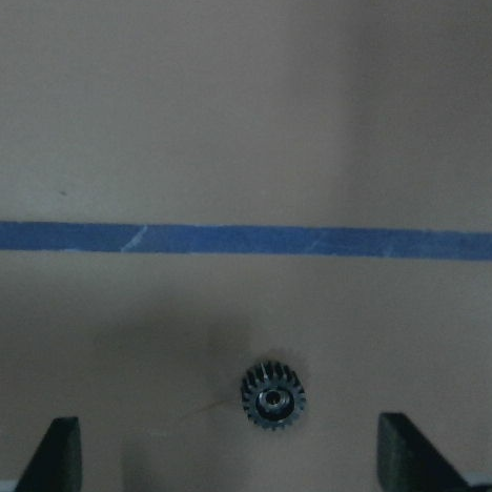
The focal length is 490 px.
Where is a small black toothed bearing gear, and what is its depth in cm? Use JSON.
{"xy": [272, 391], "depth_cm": 17.1}
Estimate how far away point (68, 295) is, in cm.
17.1
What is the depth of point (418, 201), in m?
0.16
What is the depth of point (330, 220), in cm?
16.6
